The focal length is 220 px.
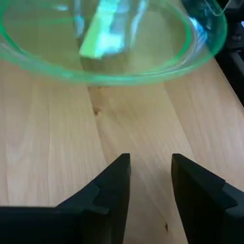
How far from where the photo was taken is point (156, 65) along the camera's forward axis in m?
0.141

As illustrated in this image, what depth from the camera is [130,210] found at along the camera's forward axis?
0.101 meters

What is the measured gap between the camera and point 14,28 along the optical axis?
0.143 metres

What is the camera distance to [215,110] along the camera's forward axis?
13.2 cm

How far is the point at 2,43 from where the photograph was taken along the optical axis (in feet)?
0.446

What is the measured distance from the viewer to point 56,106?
12.1 centimetres

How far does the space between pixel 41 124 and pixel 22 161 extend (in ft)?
0.068

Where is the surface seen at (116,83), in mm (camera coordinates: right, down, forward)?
(-3, -23, 131)

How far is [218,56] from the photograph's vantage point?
15.2 cm

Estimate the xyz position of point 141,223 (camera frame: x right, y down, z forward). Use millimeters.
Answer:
(9, 47, 99)

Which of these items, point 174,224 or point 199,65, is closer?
point 174,224

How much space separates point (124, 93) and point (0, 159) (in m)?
0.073

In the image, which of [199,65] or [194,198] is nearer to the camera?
[194,198]

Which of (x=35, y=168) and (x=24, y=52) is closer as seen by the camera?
(x=35, y=168)

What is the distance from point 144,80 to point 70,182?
73 millimetres

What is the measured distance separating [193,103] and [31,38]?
0.360 ft

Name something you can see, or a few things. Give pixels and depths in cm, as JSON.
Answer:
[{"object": "plate", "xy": [86, 41], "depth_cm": 14.4}]

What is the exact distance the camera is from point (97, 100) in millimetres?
126
